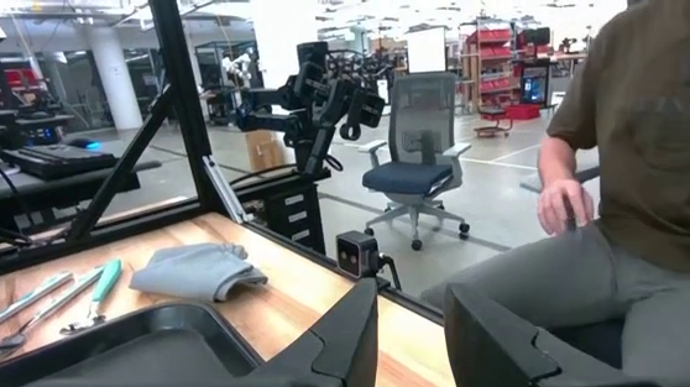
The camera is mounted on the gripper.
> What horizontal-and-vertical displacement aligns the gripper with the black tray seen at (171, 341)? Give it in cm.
21.2 to the left; 18.6 down
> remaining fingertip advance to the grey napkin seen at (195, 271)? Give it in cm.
32.5
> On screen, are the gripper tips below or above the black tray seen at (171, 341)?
above
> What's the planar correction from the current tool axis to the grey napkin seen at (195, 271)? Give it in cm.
22.1 to the left; 15.4 down
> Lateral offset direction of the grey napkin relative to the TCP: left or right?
left
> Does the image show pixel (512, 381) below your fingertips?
yes
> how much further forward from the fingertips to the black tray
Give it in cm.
23.3
